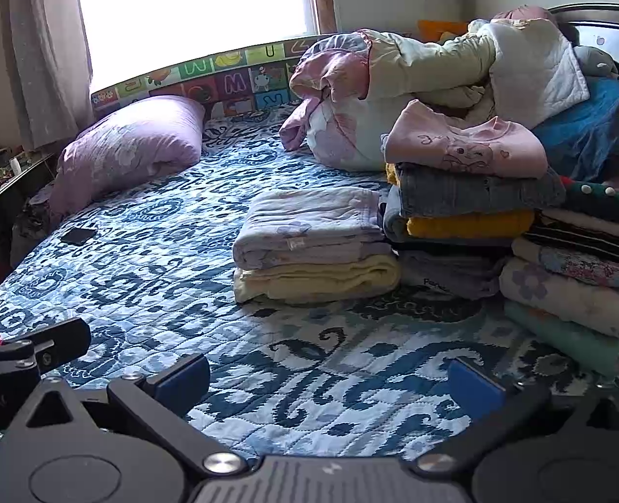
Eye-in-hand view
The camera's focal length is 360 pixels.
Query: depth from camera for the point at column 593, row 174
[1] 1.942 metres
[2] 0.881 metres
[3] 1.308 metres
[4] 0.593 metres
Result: [4]
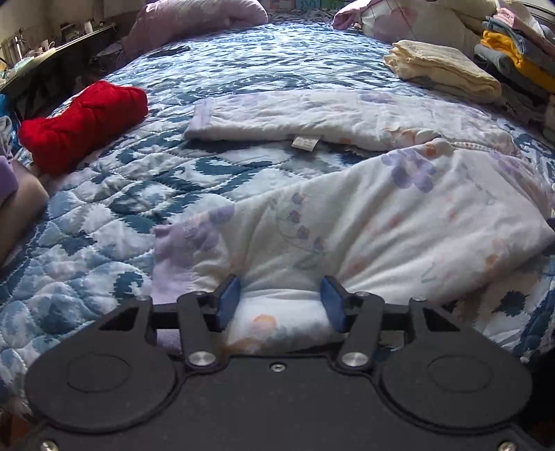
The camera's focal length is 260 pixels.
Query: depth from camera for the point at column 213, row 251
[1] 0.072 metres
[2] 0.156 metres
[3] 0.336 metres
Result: [2]
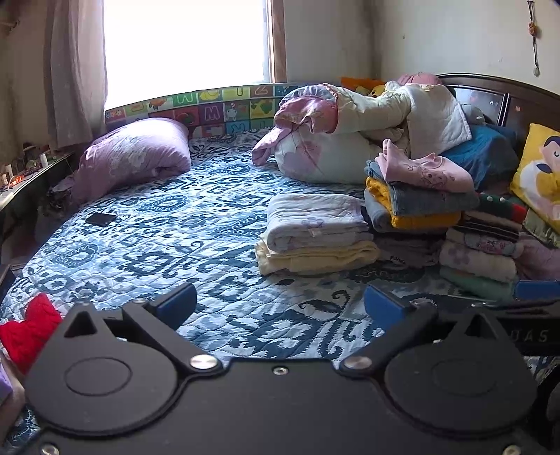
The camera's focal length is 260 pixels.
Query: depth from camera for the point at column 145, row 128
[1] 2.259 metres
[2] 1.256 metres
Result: [2]
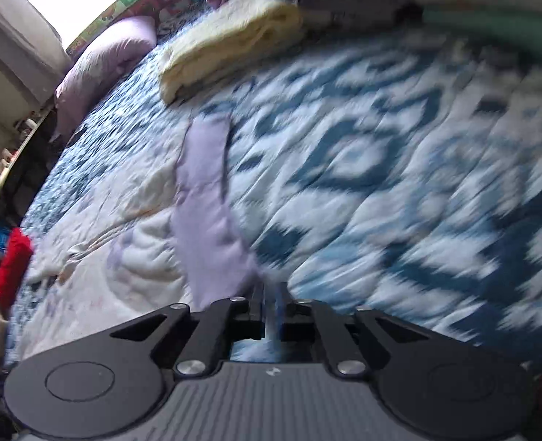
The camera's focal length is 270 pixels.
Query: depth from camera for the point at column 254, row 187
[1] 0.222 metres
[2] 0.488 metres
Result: [1]
